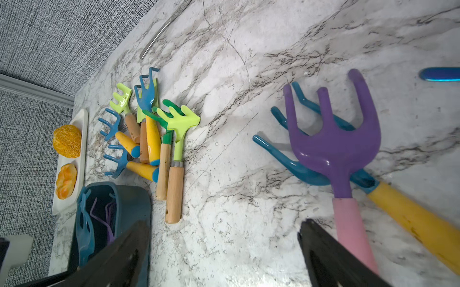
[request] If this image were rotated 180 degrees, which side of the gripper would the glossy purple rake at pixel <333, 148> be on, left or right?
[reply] left
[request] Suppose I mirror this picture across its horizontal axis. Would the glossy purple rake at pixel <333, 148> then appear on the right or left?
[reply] right
